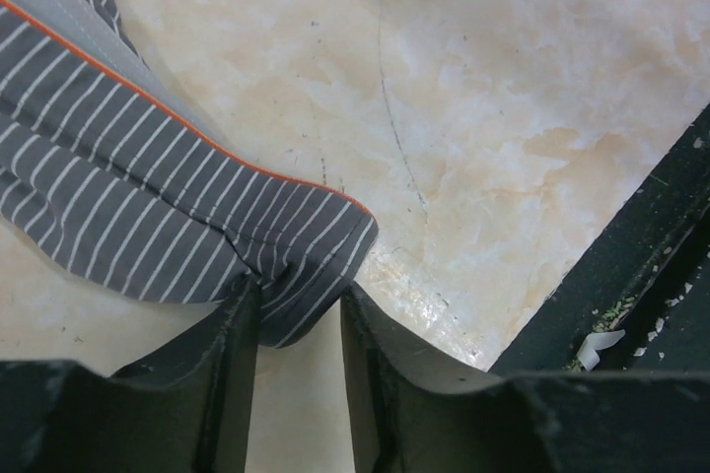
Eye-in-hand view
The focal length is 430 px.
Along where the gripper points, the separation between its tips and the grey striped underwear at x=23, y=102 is 1.8 inches.
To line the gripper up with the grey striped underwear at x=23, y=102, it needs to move 3.7 inches to the left.
